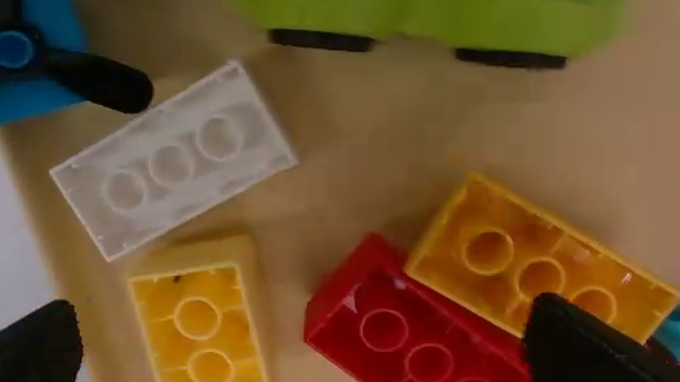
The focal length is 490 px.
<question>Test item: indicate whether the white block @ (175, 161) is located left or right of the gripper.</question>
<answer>Left.</answer>
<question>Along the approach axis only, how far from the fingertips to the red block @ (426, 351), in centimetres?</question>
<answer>2.8 cm.</answer>
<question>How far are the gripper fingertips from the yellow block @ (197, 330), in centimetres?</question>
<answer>6.0 cm.</answer>
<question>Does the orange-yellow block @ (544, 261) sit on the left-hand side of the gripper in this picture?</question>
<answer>Nope.</answer>
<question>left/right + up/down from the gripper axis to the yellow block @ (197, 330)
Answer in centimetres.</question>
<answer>3.0 cm left; 3.9 cm down.</answer>
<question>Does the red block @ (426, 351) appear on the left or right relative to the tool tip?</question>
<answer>Right.</answer>
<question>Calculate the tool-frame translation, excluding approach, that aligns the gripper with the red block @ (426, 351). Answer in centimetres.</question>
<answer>3.6 cm right; 4.0 cm down.</answer>
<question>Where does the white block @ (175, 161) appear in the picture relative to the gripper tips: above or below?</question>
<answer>Above.</answer>
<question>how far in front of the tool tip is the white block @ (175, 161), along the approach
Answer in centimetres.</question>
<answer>6.0 cm.</answer>
